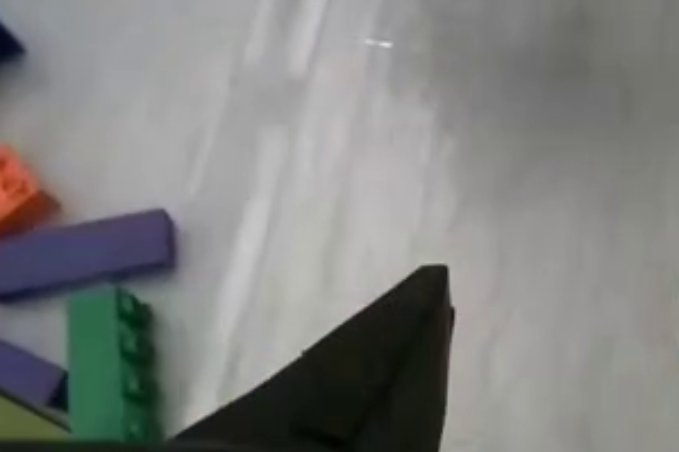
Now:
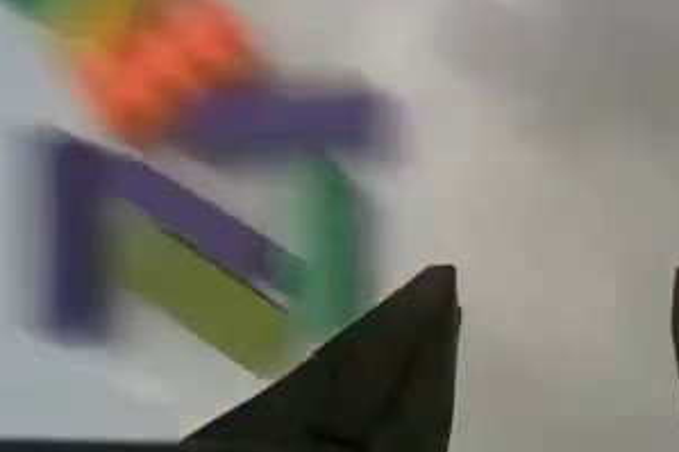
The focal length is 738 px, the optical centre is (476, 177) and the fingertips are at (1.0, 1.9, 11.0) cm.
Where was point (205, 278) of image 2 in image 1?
out of view
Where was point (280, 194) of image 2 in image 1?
[73, 322]
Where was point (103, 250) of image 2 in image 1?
out of view
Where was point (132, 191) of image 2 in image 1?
out of view
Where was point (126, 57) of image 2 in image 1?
out of view
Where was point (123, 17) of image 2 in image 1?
out of view
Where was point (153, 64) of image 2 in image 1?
out of view
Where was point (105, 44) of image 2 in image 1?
out of view
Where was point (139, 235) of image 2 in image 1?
out of view
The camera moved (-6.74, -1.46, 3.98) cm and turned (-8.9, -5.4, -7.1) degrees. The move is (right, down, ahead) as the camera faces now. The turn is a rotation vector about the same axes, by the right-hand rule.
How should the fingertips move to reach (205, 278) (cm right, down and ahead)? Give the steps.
Match in image 1: out of view, so can't triangulate
Estimated depth ≈ 26.8 cm
Right of the camera = (x − centre x) × depth / focal length = (205 − 476) × 26.8 / 738 = -9.8 cm
Down from the camera = (y − centre y) × depth / focal length = (278 − 177) × 26.8 / 738 = 3.7 cm
From the fingertips = (right, down, depth) − fingertips = (-9.8, 3.7, 26.8) − (1.0, 1.9, 11.0) = (-10.8, 1.8, 15.8) cm
Between the fingers? no
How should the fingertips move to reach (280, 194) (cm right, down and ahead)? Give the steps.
Match in image 1: (73, 322)
Lens distortion: small
Without the rotation = (73, 322) rotated by (8.9, 5.4, 7.1) degrees = (157, 158)
Shift in x = 157 − 280 = -123 px
Pixels from centre = 157 − 476 = -319 px
Depth = (focal length × move right − pixels from centre × move ahead) / shift = (738 × (-6.74) − (-319) × 3.98) / (-123) = (-4974.12 − (-1269.62)) / (-123) = -3704.5 / (-123) = 30.1 cm
Right of the camera = (x − centre x) × depth / focal length = (280 − 476) × 30.1 / 738 = -8.0 cm
Down from the camera = (y − centre y) × depth / focal length = (194 − 177) × 30.1 / 738 = 0.7 cm
From the fingertips = (right, down, depth) − fingertips = (-8.0, 0.7, 30.1) − (1.0, 1.9, 11.0) = (-9.0, -1.2, 19.1) cm
Between the fingers? no
